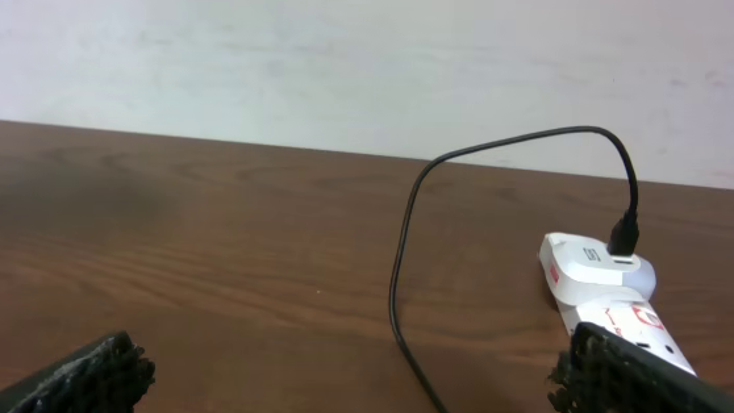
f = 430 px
### From where the camera is, is the spot at pixel (x=361, y=5) the more distant one compared to the spot at pixel (x=83, y=361)? Answer yes or no.
Yes

### Between the spot at pixel (x=467, y=3) and the spot at pixel (x=376, y=155), which is nearer the lens?
spot at pixel (x=467, y=3)

### Along the optical axis, what's the offset from the spot at pixel (x=522, y=250) to the spot at pixel (x=400, y=140) (inches)? Round it. Digits only.
8

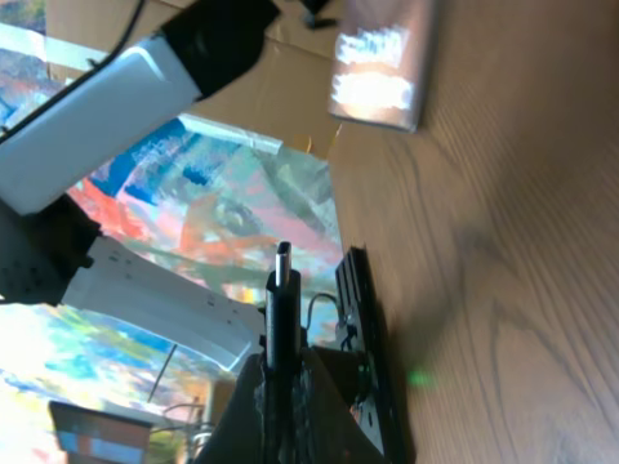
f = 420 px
### From where the camera is, is the spot at pixel (x=0, y=338) the more distant one compared to the spot at pixel (x=599, y=184)? Answer yes or no.
Yes

### Between the spot at pixel (x=268, y=384) and the spot at pixel (x=187, y=196), which is nearer the lens?
spot at pixel (x=268, y=384)

